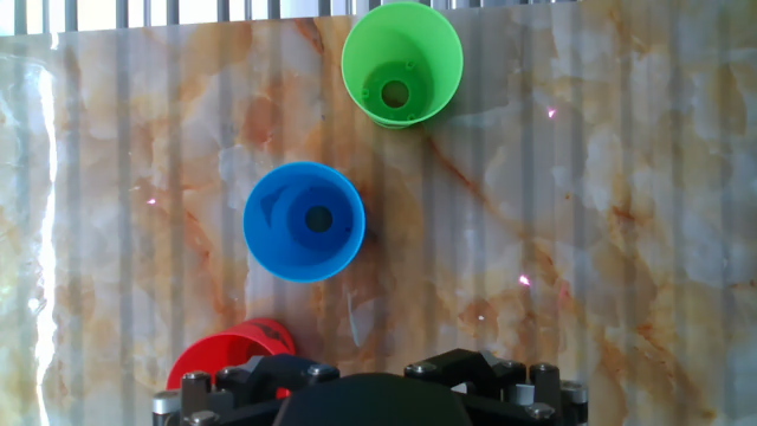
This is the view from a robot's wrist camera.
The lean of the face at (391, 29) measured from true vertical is 4°.
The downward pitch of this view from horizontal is 89°.
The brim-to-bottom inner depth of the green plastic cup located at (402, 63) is 3.5 inches.
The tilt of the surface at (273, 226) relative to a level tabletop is 76°.
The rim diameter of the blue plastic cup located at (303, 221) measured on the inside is 2.7 inches.
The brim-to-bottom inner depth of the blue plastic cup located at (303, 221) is 3.6 inches.
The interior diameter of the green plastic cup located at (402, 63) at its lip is 2.7 inches.
